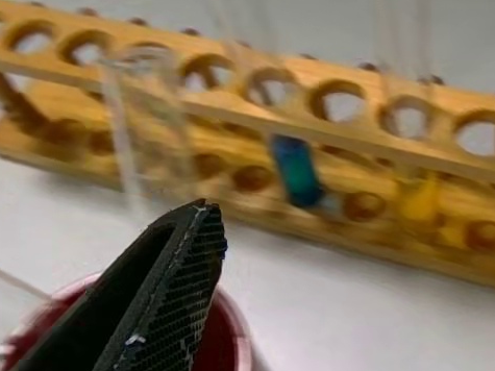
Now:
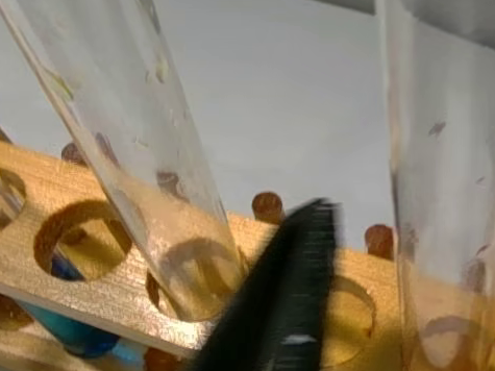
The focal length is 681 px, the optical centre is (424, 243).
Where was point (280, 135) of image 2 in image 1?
hidden
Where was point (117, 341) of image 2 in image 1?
[323, 195]
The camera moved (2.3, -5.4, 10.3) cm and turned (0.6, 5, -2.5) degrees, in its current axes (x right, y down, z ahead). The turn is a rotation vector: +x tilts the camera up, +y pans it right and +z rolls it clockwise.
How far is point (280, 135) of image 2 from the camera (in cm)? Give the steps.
Same point in image 1: hidden, so can't triangulate
Depth ~ 29.3 cm
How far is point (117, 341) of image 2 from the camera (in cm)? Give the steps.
Same point in image 1: (323, 195)
Lens distortion: small
Without the rotation = (323, 195) rotated by (-0.6, -5, 2.5) degrees = (264, 196)
Shift in x = 264 - 117 = 147 px
Pixels from centre = 264 - 424 = -160 px
Depth = (focal length * move right - pixels from centre * move ahead) / shift = (681 * 2.3 - (-160) * 10.3) / 147 = (1566.3 - (-1648)) / 147 = 3214.3 / 147 = 21.9 cm
